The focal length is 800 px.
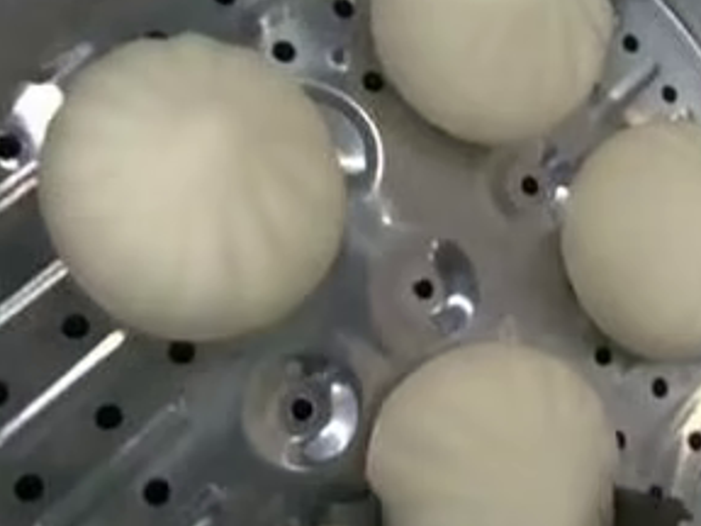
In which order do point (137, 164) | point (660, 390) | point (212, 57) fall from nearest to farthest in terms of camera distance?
point (137, 164)
point (212, 57)
point (660, 390)

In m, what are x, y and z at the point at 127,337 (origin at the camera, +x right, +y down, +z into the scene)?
(-0.059, 0.020, 0.225)

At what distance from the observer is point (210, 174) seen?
193 millimetres

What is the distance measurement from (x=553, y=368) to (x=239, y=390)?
0.09 meters

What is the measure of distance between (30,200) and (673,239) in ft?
0.57

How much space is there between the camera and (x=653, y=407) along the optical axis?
25.1 centimetres

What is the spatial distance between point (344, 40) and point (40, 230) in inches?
4.04

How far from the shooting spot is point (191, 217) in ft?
0.63

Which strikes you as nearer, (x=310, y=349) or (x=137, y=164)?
(x=137, y=164)

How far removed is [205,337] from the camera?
0.21 metres

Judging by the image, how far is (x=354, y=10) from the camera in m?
0.26

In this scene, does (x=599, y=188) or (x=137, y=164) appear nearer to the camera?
(x=137, y=164)

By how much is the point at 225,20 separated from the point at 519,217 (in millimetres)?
105

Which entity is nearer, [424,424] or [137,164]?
[137,164]

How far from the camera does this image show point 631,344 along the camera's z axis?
0.24 metres

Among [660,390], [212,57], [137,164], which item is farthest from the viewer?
[660,390]

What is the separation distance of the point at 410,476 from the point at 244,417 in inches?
1.93

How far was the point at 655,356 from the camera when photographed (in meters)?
0.24

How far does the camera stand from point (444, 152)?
9.94 inches

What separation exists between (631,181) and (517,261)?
4.4 cm

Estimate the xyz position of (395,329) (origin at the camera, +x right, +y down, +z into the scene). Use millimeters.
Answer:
(14, 20, 239)

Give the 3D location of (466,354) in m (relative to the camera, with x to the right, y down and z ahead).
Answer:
(0.035, 0.027, 0.237)

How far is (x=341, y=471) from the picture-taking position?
0.764 ft
